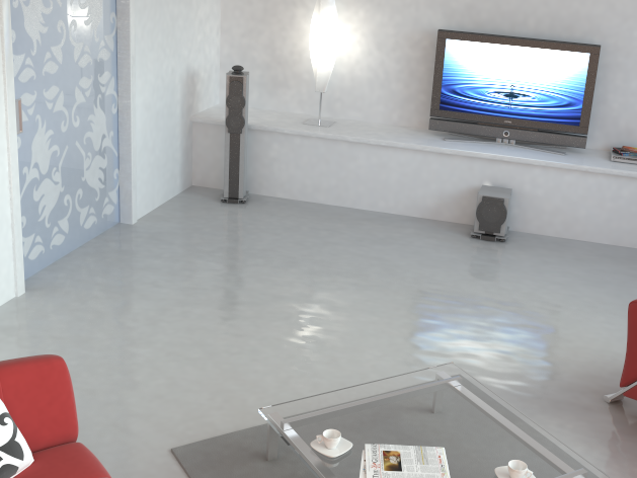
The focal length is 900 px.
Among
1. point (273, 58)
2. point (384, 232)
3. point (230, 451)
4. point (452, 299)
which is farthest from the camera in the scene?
point (273, 58)

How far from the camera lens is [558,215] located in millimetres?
7380

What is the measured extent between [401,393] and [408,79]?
169 inches

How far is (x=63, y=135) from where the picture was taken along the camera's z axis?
20.4 feet

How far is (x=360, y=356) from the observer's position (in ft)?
17.3

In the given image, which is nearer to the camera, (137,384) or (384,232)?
(137,384)

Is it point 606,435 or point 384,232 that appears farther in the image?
point 384,232

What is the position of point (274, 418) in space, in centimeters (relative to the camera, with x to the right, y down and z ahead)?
(-19, 80, 404)

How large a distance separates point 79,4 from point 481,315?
135 inches

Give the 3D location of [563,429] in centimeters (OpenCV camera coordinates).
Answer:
(126, 98, 460)

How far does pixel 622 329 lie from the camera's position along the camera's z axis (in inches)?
228

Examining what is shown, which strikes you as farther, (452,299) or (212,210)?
(212,210)

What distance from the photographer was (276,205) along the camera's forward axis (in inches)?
309

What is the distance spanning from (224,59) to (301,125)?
1.12 m

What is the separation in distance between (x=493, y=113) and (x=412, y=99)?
79 cm

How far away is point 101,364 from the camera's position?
16.5 ft

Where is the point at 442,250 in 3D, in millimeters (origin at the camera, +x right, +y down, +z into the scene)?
(968, 91, 6995)

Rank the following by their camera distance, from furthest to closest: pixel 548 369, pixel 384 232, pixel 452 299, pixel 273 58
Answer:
pixel 273 58, pixel 384 232, pixel 452 299, pixel 548 369

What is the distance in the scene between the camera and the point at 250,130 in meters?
7.93

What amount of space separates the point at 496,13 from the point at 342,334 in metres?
3.53

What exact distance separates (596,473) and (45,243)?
13.2 feet

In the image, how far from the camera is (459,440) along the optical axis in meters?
3.94

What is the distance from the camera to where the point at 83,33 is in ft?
20.6
